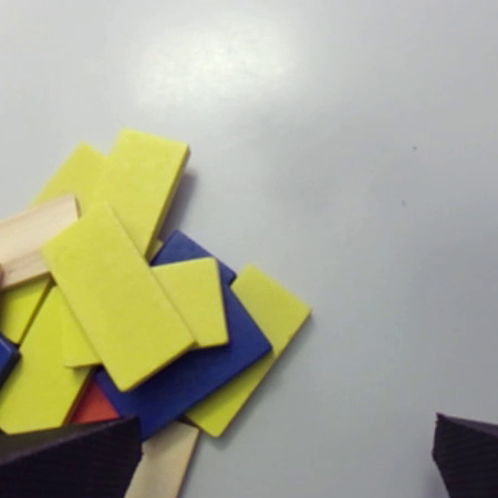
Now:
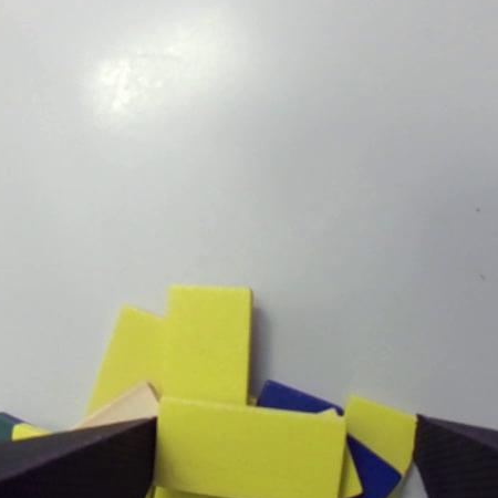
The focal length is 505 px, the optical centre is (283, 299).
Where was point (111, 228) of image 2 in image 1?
[96, 84]
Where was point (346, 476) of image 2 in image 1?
[216, 319]
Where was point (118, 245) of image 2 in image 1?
[97, 98]
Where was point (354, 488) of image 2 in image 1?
[218, 334]
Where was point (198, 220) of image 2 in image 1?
[168, 93]
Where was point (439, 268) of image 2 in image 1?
[364, 183]
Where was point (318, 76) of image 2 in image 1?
[307, 14]
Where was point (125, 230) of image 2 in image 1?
[107, 88]
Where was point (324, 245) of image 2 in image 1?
[267, 137]
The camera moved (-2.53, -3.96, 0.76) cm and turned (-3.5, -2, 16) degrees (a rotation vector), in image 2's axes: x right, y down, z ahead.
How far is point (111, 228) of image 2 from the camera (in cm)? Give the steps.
Match in image 1: (96, 84)
Lens distortion: too large to triangulate
Estimated depth ≈ 13.6 cm
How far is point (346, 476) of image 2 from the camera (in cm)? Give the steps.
Match in image 1: (216, 319)
Lens distortion: too large to triangulate
Estimated depth ≈ 11.1 cm
